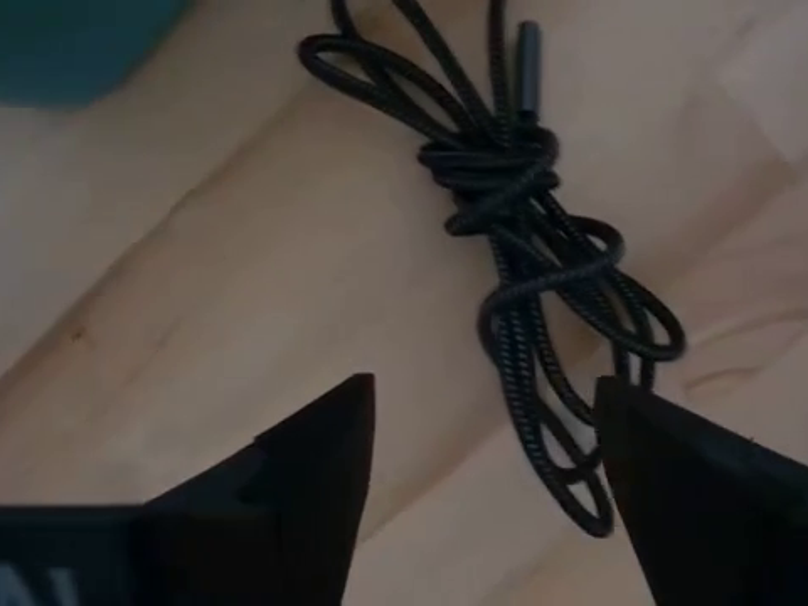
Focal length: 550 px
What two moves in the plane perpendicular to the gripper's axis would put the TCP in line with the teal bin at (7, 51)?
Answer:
121 mm left and 70 mm up
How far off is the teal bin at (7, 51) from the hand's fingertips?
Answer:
about 149 mm
